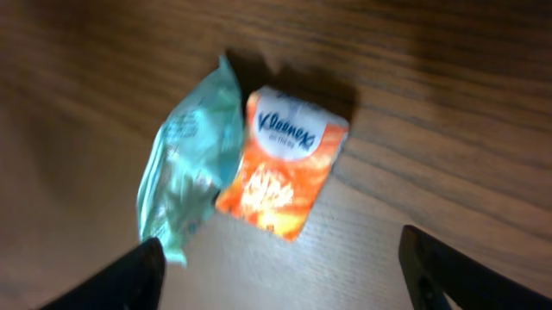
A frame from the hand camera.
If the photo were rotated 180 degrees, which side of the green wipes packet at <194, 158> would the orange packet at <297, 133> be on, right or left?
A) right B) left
B)
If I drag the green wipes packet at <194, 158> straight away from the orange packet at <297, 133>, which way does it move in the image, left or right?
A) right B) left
B)
